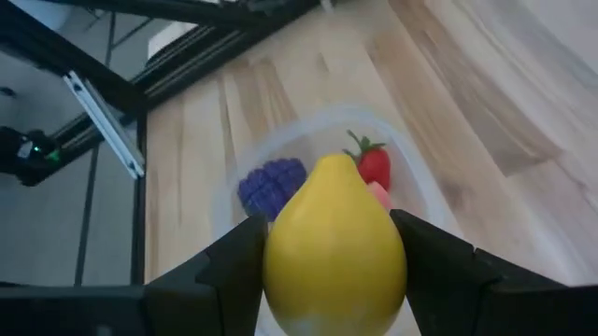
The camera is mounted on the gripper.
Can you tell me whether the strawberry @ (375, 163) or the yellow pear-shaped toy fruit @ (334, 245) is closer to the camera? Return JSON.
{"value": "yellow pear-shaped toy fruit"}
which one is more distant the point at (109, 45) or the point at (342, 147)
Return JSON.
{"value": "point at (109, 45)"}
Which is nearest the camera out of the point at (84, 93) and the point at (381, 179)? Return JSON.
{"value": "point at (381, 179)"}
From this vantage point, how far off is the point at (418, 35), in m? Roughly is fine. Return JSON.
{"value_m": 0.29}
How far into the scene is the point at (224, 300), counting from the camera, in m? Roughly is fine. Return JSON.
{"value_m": 0.06}
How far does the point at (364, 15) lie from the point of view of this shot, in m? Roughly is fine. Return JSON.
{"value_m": 0.34}
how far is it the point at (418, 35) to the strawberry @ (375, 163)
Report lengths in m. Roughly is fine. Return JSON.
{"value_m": 0.15}
